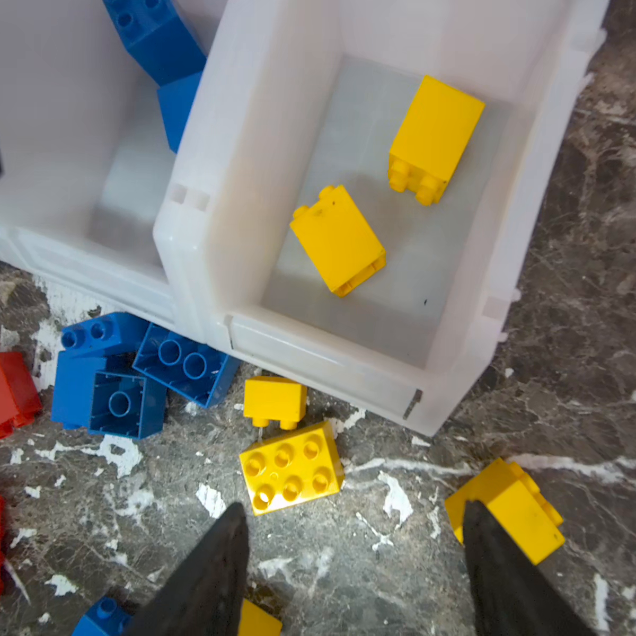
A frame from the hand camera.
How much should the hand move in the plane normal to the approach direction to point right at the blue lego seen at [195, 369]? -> left 0.083 meters, down 0.024 meters
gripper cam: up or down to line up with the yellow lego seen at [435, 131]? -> up
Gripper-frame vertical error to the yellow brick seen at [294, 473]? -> down 0.064 meters
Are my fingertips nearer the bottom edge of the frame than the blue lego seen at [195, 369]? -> yep
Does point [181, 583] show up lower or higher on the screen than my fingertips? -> lower
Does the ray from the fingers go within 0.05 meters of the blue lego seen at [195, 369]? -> nope
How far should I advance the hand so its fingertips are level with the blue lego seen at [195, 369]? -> roughly 0.101 meters
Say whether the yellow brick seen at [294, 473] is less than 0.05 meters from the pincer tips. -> nope
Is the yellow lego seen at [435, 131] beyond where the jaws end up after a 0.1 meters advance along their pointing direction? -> yep
